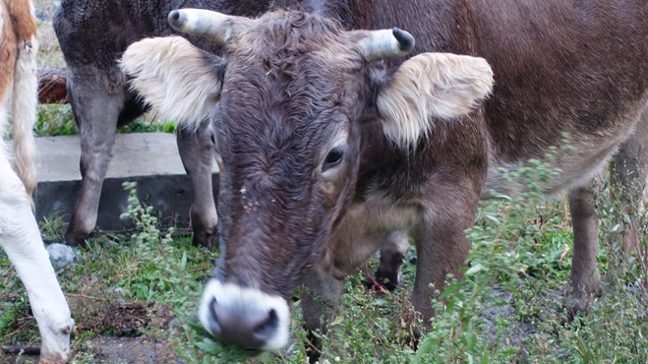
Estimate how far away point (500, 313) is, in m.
3.979
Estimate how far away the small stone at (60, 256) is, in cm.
439.8
